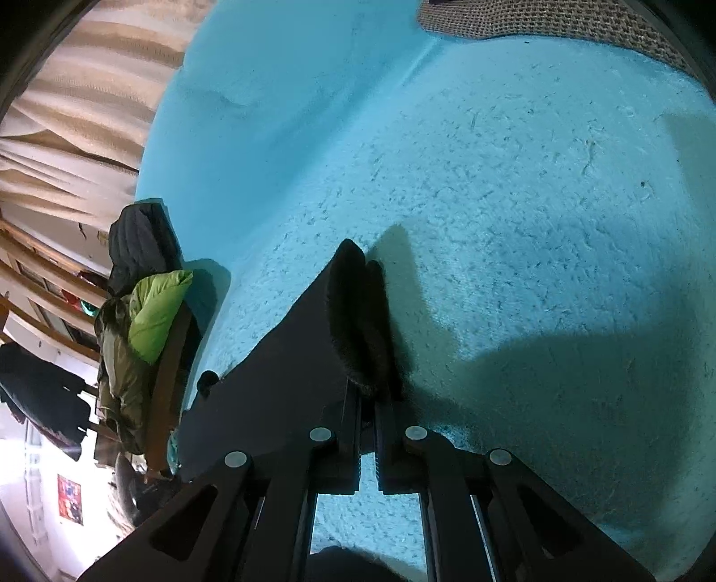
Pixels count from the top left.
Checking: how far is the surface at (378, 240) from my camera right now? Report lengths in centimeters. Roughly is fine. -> Around 20 cm
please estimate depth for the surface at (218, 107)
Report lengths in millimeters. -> Around 424 mm
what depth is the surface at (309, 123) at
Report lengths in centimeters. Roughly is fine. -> Around 46 cm
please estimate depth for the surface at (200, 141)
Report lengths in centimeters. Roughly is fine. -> Around 48 cm
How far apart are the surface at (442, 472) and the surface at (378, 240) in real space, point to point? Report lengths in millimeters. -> Around 171 mm
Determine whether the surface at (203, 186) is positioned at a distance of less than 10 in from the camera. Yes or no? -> No
